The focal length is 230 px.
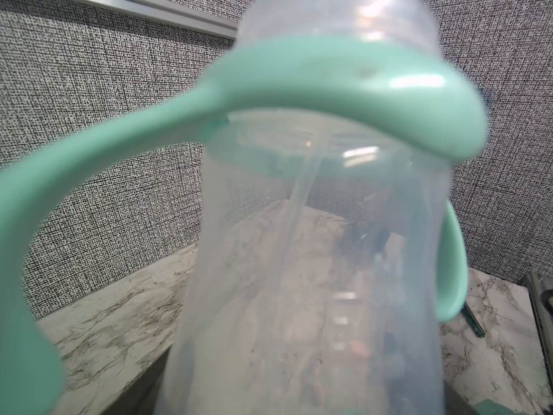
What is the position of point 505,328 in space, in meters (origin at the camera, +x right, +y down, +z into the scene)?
(0.411, 0.203, 0.395)

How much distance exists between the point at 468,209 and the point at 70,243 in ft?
2.890

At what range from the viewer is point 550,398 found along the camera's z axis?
30.0cm

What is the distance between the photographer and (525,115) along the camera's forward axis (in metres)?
0.470

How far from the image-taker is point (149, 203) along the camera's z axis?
534mm

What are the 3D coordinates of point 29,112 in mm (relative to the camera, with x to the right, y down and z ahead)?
(-380, -137, 375)

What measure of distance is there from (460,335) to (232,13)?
78.5 centimetres

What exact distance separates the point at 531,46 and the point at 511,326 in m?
0.503

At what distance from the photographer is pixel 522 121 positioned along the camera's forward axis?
47.5 cm

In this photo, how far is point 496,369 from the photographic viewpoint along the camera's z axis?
1.095ft

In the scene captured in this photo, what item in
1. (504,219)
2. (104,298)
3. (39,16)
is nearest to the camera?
(39,16)

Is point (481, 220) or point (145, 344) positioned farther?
point (481, 220)

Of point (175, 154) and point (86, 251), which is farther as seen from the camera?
point (175, 154)

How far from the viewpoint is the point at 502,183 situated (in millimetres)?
518

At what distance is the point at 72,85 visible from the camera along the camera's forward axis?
398 mm

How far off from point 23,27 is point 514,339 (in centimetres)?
88.7

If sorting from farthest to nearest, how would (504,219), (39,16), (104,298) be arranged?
(504,219) → (104,298) → (39,16)

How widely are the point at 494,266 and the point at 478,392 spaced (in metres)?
0.394

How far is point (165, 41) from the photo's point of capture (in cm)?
47.4

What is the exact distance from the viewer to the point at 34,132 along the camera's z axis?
38.6 centimetres

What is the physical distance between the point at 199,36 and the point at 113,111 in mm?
241

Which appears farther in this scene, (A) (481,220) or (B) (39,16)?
(A) (481,220)

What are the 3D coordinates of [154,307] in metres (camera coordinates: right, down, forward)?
(-0.218, 0.169, 0.420)
